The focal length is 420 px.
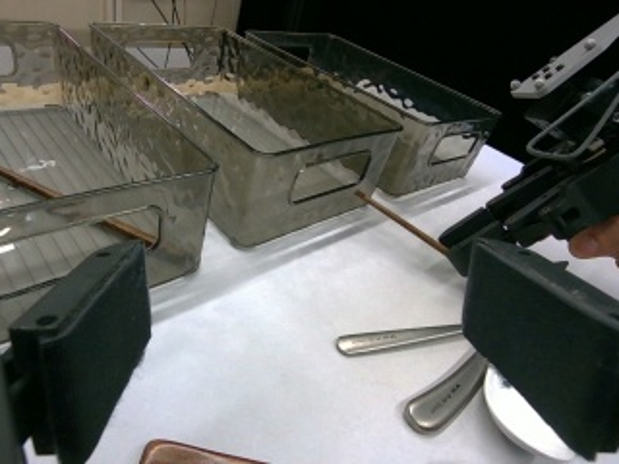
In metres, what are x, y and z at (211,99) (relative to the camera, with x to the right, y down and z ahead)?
(-0.116, -0.158, 0.491)

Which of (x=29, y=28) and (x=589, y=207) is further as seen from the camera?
(x=29, y=28)

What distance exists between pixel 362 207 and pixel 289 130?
131mm

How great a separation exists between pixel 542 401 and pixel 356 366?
0.163 m

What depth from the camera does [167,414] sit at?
18.6cm

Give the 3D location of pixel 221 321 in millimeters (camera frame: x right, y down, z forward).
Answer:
(-51, 52, 237)

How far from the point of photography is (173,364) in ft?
0.680

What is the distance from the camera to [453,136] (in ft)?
1.330

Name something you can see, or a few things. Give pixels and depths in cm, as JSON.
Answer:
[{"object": "chopstick", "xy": [401, 219], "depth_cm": 35.3}]

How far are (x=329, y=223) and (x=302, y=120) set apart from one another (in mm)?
137

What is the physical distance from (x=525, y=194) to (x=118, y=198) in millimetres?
263

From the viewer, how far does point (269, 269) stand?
0.283m

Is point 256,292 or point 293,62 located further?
point 293,62

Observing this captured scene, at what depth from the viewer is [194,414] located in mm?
190

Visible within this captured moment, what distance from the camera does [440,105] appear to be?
0.497 meters

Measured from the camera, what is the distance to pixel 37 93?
36.4cm

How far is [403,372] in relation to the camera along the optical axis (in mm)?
245

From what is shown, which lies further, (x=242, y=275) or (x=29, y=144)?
(x=29, y=144)
